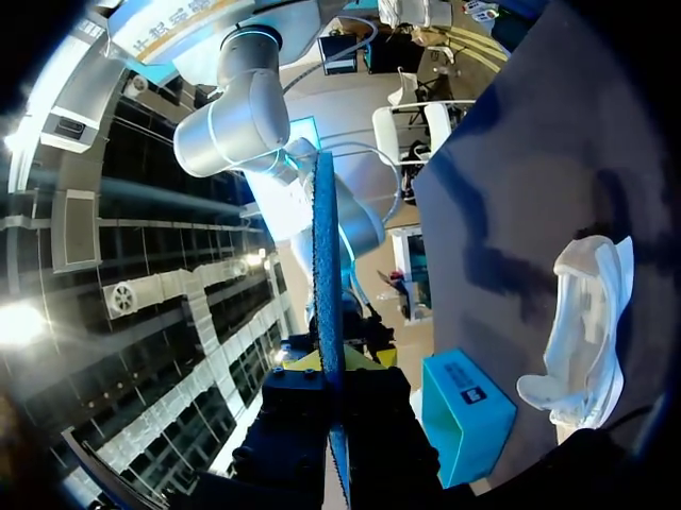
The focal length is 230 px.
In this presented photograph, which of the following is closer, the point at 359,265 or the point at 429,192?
the point at 429,192

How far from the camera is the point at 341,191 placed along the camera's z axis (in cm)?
45.6

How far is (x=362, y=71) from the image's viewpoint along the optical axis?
1797 mm

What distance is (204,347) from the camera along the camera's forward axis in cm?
419.9

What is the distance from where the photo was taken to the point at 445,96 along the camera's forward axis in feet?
4.605

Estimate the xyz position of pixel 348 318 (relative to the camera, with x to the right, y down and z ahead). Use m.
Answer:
(0.013, 0.072, 0.273)

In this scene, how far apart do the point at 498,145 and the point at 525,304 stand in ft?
0.993

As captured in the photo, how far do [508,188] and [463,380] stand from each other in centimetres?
47.7

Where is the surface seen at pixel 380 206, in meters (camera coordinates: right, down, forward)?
(0.409, -0.524, 2.122)

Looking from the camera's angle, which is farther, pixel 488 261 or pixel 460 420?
pixel 488 261

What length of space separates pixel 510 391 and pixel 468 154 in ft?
1.821

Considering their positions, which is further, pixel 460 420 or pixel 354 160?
pixel 354 160

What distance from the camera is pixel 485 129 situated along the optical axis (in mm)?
318

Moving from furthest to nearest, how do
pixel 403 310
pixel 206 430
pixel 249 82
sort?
pixel 206 430 → pixel 403 310 → pixel 249 82

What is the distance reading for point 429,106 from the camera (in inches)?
43.43

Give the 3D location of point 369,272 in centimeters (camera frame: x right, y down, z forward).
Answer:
(33.2, 12.8, 236.0)

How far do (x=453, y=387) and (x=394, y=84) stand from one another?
2.605m

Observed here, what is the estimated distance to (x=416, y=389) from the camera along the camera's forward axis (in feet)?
7.200

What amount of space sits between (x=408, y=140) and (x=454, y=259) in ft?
5.445

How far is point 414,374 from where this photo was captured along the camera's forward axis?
233.7 centimetres

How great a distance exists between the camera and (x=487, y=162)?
1.160ft

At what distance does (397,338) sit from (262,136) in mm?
2736

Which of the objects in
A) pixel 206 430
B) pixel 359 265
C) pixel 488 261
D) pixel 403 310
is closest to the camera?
pixel 488 261
